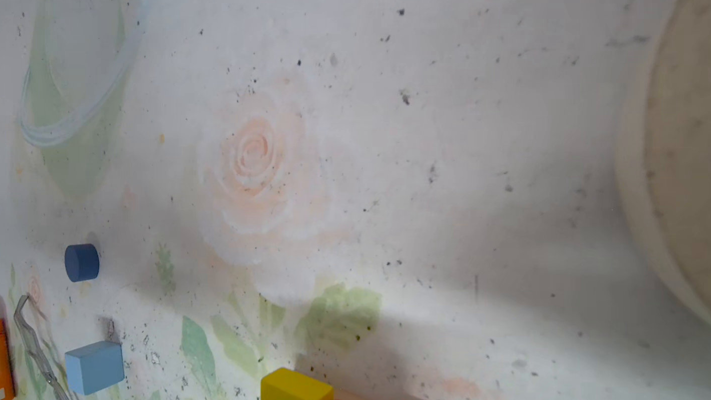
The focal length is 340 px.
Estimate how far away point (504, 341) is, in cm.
12.1
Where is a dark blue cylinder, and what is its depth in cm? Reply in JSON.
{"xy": [82, 263], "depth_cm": 28.5}
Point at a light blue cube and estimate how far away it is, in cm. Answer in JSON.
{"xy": [96, 363], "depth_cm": 26.8}
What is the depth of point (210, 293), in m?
0.211
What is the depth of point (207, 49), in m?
0.195
